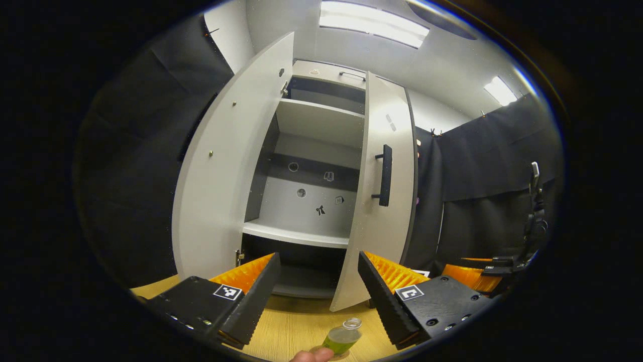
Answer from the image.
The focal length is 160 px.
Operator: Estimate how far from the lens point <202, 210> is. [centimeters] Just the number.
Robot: 17.7
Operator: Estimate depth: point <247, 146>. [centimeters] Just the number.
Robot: 31.4
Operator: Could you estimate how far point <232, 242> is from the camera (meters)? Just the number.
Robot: 0.293
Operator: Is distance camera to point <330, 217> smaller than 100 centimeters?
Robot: yes
